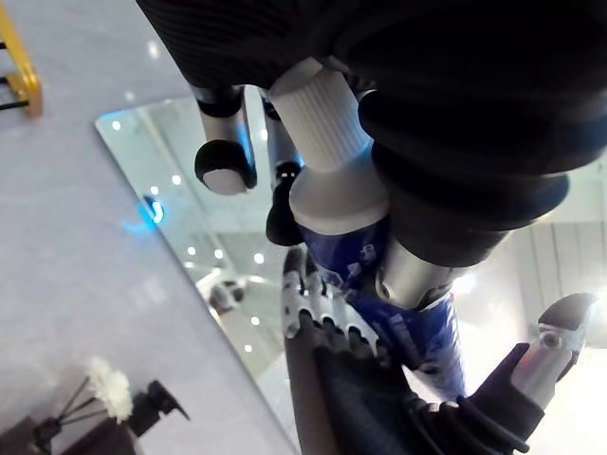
Q: How far are the spot at pixel x=141, y=14 and the white cap at x=328, y=132 from each other?
A: 0.564 meters
Q: How far are the spot at pixel x=183, y=372 and the spot at pixel x=365, y=431 from each other?
A: 0.468 meters
Q: How far are the spot at pixel x=43, y=53 and the spot at pixel x=465, y=243 from each other?
A: 0.565 meters
Q: How far are the spot at pixel x=165, y=173 and the spot at pixel x=120, y=372 from each other?
A: 0.321 meters
Q: Tell me which of the spot at pixel x=141, y=14 and the white cap at x=328, y=132 sits nearer to the lens.
A: the white cap at x=328, y=132
Q: hey which is further back, the spot at pixel x=43, y=53 or the spot at pixel x=365, y=431
A: the spot at pixel x=43, y=53
Q: Now determine: the spot at pixel x=465, y=243 or the spot at pixel x=120, y=372, which is farther from the camera?
A: the spot at pixel x=120, y=372
Q: depth of the spot at pixel x=165, y=173
A: 0.487 meters
